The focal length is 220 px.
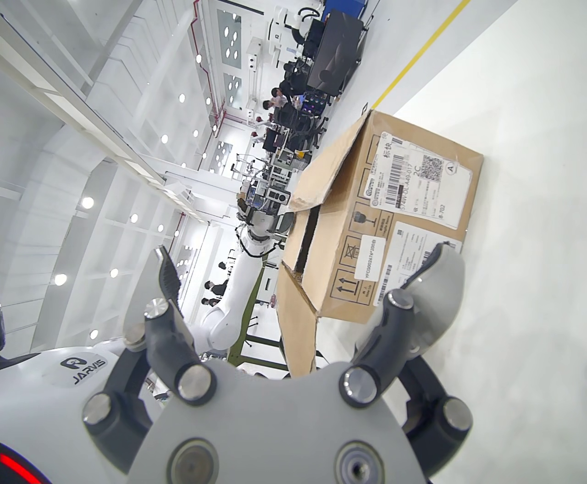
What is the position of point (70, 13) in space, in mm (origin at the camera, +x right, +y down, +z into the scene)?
(-3590, -3627, 3111)

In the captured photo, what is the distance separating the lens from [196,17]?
17.529 feet

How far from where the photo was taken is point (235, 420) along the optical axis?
51 mm

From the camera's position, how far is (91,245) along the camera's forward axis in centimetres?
451.4

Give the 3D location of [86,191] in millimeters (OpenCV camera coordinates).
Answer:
(-4185, -795, 4436)

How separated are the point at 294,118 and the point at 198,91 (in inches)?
163.63

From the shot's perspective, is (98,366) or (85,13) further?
(85,13)

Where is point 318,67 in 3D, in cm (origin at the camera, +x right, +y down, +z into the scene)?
(48.7, -240.2, 316.3)

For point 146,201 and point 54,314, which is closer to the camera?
point 54,314

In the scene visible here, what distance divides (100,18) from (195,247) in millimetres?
5972

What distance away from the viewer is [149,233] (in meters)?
6.314

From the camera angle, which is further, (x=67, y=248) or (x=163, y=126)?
(x=163, y=126)

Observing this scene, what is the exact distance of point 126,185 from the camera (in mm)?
5269

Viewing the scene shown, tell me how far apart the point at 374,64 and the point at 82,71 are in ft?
16.290

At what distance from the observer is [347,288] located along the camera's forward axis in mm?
241

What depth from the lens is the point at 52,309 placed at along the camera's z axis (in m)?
3.868

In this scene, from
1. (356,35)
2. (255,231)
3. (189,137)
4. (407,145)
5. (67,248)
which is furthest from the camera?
(189,137)

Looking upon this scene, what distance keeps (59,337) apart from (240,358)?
17.733 ft

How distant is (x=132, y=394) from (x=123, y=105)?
241.48 inches

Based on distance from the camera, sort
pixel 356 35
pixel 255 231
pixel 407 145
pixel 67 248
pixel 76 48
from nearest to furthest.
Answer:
1. pixel 407 145
2. pixel 255 231
3. pixel 356 35
4. pixel 76 48
5. pixel 67 248

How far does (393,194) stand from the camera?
242 mm

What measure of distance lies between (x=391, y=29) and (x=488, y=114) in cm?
308.3

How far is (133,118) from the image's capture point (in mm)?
4698
